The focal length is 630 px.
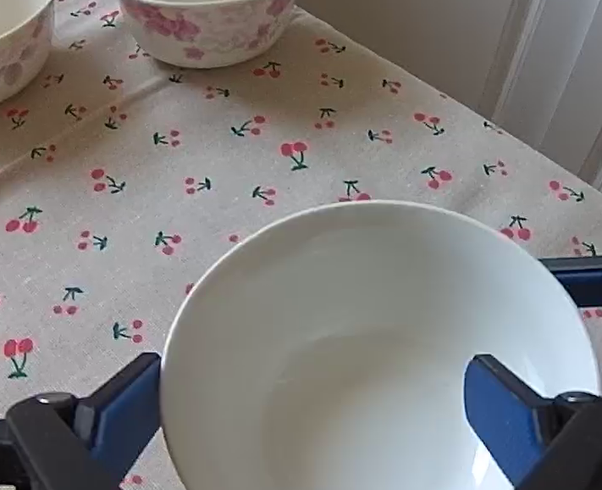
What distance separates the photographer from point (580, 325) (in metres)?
0.150

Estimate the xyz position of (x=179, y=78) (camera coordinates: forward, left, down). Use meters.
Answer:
(0.321, 0.065, -0.087)

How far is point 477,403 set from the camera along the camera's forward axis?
13.4 centimetres

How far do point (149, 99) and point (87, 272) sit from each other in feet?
0.349

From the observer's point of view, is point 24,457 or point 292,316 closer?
point 24,457

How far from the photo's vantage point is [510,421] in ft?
0.387

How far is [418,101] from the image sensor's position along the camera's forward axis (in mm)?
326

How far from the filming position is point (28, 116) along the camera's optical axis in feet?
0.981

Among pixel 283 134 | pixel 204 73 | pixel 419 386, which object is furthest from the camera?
pixel 204 73

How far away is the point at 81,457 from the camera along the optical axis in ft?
0.271

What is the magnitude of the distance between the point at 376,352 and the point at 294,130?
15.6 centimetres

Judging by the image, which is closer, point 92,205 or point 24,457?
point 24,457

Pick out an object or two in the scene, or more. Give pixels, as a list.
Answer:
- big bowl [371, 375]

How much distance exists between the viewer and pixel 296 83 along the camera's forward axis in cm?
32.5

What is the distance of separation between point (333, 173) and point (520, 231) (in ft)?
0.293

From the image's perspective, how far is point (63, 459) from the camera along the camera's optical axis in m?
0.081

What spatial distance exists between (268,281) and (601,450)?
102 millimetres

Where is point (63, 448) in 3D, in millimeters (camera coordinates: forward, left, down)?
(84, 35, 30)
